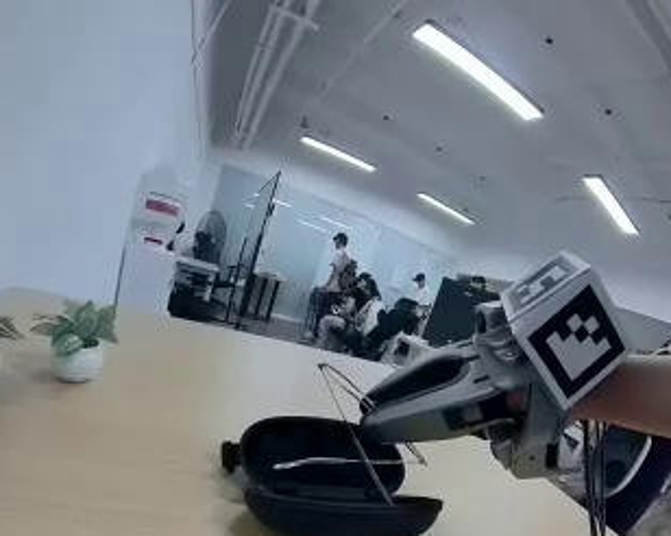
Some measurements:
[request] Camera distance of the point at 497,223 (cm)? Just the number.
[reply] 519.8
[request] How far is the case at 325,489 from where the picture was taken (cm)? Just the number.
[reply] 23.3
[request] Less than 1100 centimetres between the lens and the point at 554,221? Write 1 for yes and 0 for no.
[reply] 1
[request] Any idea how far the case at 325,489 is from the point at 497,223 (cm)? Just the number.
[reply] 568.2
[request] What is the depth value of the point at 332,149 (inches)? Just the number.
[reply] 206.8
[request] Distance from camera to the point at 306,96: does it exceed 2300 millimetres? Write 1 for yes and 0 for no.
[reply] 1
